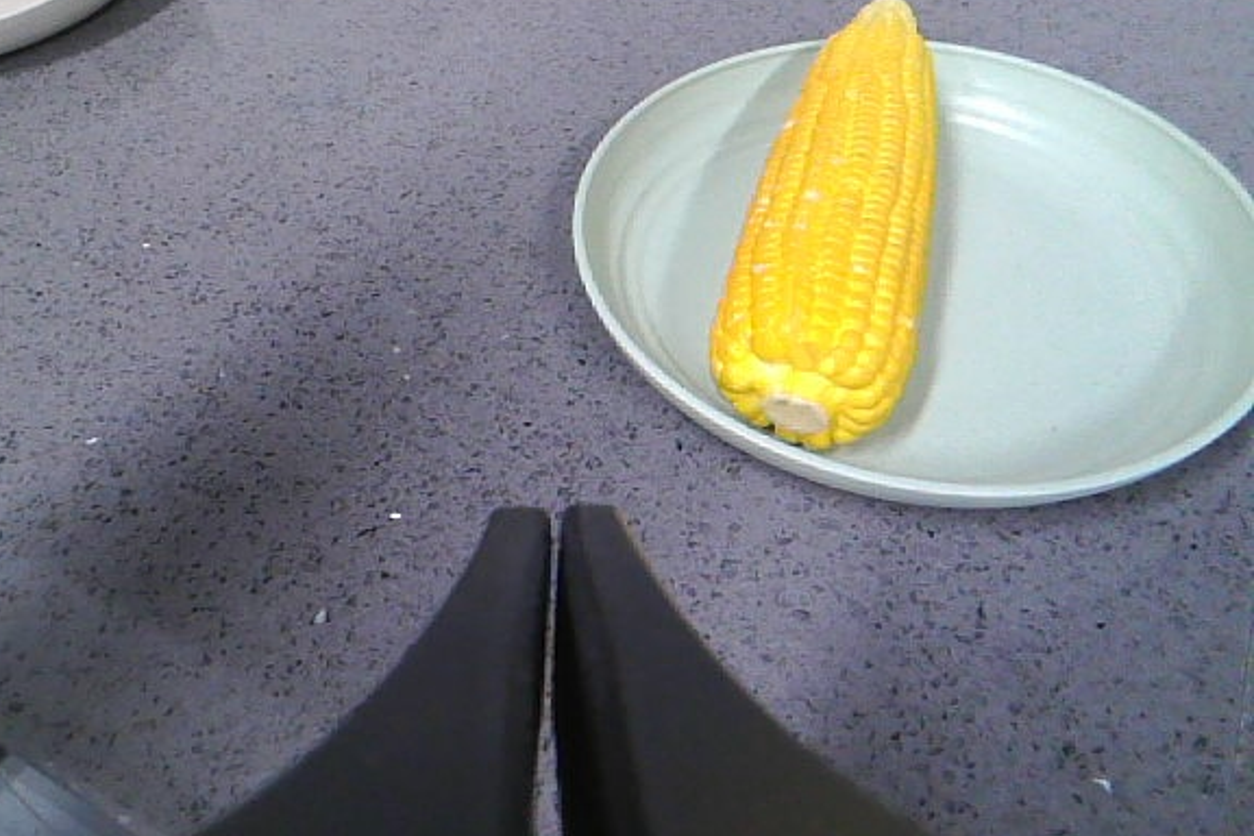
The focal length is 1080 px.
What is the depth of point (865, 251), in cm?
28.5
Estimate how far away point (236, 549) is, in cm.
27.6
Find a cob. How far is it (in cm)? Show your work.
Pixel: (815, 323)
Opposite edges: (756, 192), (927, 245)
Apparent size = √((927 - 756)² + (245 - 192)²) = 179 px
Real size ≈ 4.8 cm
Distance = focal length × real size / apparent size = 1080 × 4.8 / 179 = 29.0 cm
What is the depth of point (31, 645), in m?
0.260
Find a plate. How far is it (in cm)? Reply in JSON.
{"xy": [1087, 329], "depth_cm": 31.7}
